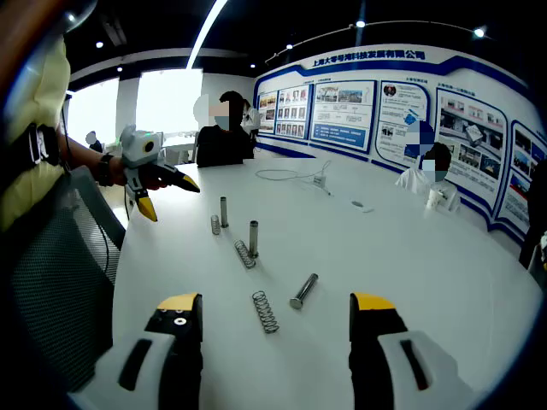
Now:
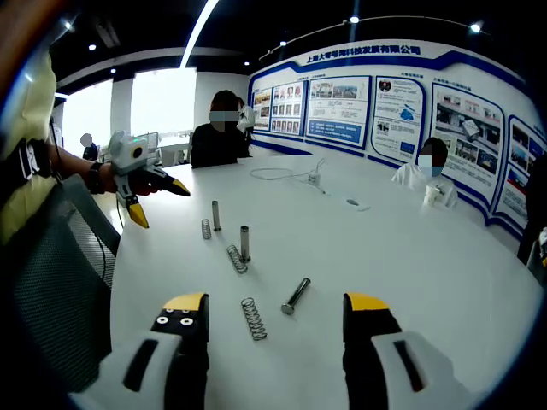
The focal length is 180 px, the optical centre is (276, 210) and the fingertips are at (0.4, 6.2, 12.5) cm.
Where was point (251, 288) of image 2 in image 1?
[259, 283]
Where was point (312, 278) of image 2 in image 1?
[319, 274]
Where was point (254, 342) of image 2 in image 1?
[265, 335]
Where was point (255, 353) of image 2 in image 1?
[266, 347]
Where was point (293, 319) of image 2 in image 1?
[301, 314]
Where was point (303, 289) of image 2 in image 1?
[311, 284]
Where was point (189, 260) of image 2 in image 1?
[197, 254]
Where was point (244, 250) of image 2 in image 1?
[252, 246]
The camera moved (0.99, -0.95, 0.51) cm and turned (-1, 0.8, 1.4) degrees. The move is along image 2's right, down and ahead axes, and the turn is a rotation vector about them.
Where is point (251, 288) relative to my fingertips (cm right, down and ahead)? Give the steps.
Same point in image 1: (259, 283)
Lens distortion: small
With the camera's turn undone = (259, 283) rotated by (1, -0.8, -1.4) degrees = (258, 280)
Parallax in y = 280 - 288 = -8 px, too small to triangulate
Depth by eye ≈ 21.7 cm
Right of the camera ≈ -3.2 cm
Down from the camera ≈ 10.0 cm
From the fingertips = (right, down, depth) - fingertips = (-3.2, 10.0, 21.7) - (0.4, 6.2, 12.5) = (-3.6, 3.8, 9.2) cm
Between the fingers? no
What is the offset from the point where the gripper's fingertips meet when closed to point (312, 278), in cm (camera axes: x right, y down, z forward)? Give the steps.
Same point in image 1: (319, 274)
Lens distortion: small
With the camera's turn undone = (319, 274) rotated by (1, -0.8, -1.4) degrees = (318, 269)
Parallax in y = 269 - 278 = -9 px, too small to triangulate
Depth by eye ≈ 23.9 cm
Right of the camera ≈ 5.1 cm
Down from the camera ≈ 9.6 cm
From the fingertips = (right, down, depth) - fingertips = (5.1, 9.6, 23.9) - (0.4, 6.2, 12.5) = (4.7, 3.4, 11.4) cm
Between the fingers? no
